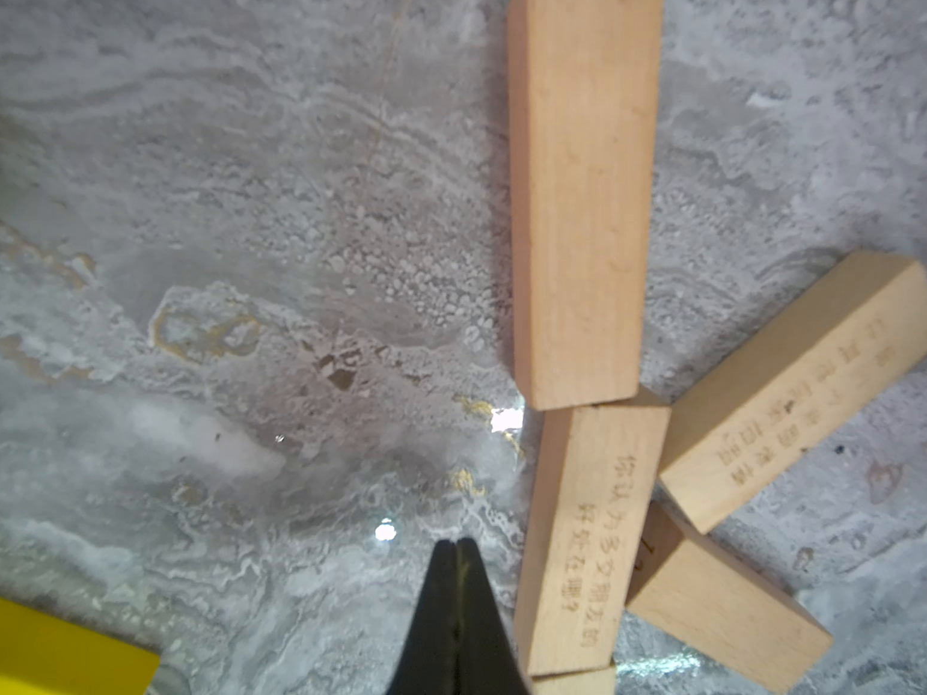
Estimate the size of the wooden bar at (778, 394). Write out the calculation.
True span ≈ 7.5 cm
Edges: (665, 487), (926, 274)
Span in the image = sqrt((926 - 665)^2 + (487 - 274)^2) = 337 px
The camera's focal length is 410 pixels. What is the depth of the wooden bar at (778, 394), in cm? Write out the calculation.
Depth = focal length * true span / span in the image = 410 * 7.5 / 337 = 9.1 cm
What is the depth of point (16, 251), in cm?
7.7
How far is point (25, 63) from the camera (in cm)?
7.0
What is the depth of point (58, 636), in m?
0.10
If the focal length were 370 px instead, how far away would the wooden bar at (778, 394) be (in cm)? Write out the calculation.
Depth = focal length * true span / span in the image = 370 * 7.5 / 337 = 8.2 cm
